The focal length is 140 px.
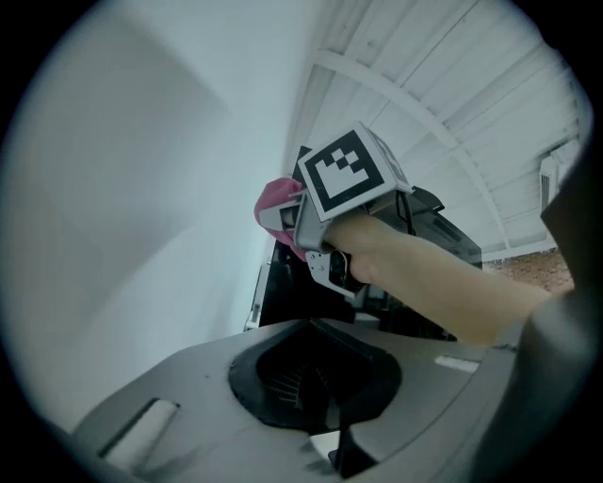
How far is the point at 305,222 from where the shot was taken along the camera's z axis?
0.139 m

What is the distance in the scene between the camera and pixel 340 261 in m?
0.160

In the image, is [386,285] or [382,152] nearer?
[382,152]

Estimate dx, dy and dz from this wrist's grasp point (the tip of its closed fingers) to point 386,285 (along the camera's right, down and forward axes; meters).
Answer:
(0.072, -0.013, 0.016)

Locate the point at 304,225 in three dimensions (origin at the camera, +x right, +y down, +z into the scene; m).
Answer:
(0.000, -0.018, 0.140)

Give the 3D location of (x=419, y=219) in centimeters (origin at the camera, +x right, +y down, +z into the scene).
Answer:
(37.9, -8.1, 39.3)

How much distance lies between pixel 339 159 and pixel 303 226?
0.069 metres

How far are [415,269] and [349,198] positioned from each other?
0.271 ft

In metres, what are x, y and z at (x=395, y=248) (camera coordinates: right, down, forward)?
(0.081, 0.004, 0.116)

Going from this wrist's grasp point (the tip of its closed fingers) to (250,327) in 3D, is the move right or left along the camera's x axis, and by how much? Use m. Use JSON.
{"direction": "left", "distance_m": 0.596}

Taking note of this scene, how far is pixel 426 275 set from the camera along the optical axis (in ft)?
0.312

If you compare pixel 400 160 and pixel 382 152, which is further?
pixel 400 160

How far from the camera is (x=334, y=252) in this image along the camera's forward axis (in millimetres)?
159

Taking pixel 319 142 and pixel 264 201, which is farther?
pixel 319 142

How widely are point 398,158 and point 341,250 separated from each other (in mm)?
1955

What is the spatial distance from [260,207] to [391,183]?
0.589 ft

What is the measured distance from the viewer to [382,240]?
124 millimetres

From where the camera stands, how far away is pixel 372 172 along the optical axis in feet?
0.306

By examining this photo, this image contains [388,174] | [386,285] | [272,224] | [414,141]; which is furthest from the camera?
[414,141]

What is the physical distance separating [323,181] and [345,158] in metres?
0.026

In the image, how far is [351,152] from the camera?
98 millimetres

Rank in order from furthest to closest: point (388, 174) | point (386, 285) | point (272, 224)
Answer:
point (272, 224)
point (386, 285)
point (388, 174)

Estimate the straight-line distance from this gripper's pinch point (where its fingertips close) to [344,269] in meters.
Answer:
0.065

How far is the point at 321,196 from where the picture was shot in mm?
117

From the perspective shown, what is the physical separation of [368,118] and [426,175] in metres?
1.132

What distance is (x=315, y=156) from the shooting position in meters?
0.115
